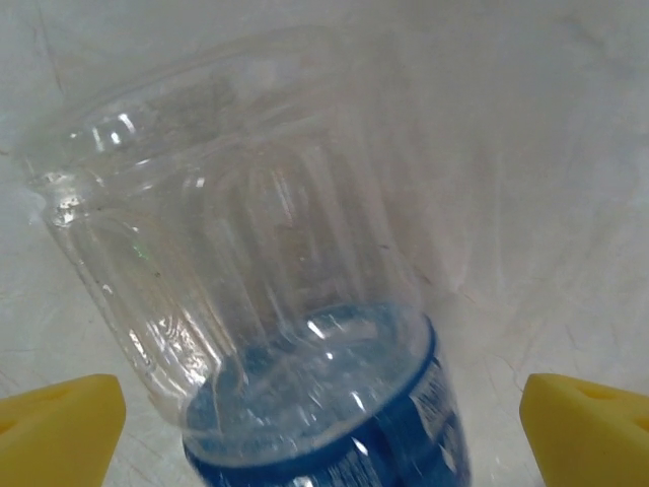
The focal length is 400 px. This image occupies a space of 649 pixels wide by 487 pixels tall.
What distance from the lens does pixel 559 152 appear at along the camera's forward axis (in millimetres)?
130

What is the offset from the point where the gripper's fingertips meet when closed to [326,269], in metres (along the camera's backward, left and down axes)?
(-0.036, -0.002, -0.027)

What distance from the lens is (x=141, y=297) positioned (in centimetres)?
12.1

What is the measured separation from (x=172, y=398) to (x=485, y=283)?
4.47 inches

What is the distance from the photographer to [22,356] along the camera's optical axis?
0.12 metres

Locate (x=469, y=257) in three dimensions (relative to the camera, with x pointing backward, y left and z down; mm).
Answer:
(-135, -51, 4)

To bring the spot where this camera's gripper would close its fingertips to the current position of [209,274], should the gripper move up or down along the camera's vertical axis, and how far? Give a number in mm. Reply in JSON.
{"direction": "up", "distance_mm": 26}

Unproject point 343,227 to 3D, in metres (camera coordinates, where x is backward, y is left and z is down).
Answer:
(-0.126, -0.008, -0.005)

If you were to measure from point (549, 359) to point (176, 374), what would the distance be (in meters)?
0.14

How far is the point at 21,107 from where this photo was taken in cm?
10.3

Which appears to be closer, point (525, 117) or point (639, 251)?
point (525, 117)

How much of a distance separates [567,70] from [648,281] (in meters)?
0.09

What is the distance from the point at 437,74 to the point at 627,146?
0.07m

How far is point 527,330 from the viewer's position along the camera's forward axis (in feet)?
0.48

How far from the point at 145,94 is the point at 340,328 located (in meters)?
0.09

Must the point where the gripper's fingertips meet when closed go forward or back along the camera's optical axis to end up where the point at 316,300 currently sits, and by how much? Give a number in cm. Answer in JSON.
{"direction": "forward", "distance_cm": 3.8}

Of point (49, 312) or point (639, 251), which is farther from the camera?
point (639, 251)

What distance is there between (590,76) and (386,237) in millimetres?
82

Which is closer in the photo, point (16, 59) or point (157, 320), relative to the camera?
point (16, 59)

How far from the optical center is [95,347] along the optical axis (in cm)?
12.4

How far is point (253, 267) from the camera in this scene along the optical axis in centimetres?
12.4

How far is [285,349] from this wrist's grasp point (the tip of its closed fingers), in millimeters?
32

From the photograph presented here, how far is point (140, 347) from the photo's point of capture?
0.413ft

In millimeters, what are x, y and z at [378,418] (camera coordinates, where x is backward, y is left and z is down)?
(-81, -12, 36)

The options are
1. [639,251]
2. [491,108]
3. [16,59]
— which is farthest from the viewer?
[639,251]

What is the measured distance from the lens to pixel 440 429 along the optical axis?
0.284 feet

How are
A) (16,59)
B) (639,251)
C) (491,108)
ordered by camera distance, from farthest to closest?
(639,251) → (491,108) → (16,59)
